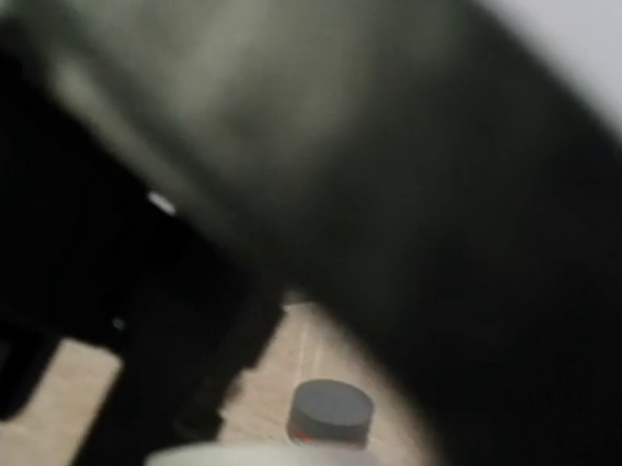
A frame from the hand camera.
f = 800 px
- Depth to pixel x=2, y=177, please. I need it in centimetres.
- Around 9.8 cm.
- Which one's nearer, pixel x=207, y=331 or pixel x=43, y=465?
- Should be pixel x=207, y=331.
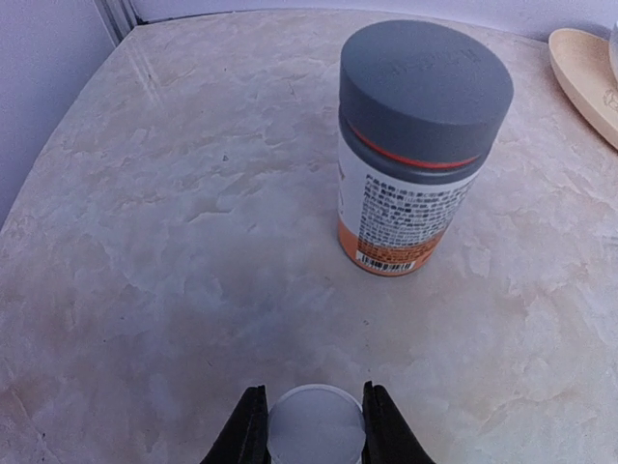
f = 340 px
- Depth to pixel x=349, y=19, please. I need it in centimetres.
- Around 29.0 cm.
- Which one's nearer, pixel x=286, y=12 or pixel x=595, y=261?
- Should be pixel x=595, y=261.
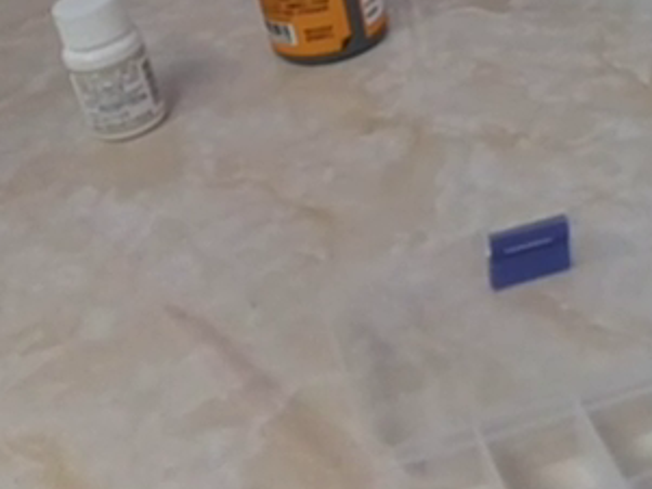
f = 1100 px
- Depth to pixel x=384, y=83, please. I need it in centimetres.
- Around 44.7 cm.
- Which one's nearer, pixel x=113, y=65 or pixel x=594, y=217?
- Should be pixel x=594, y=217.
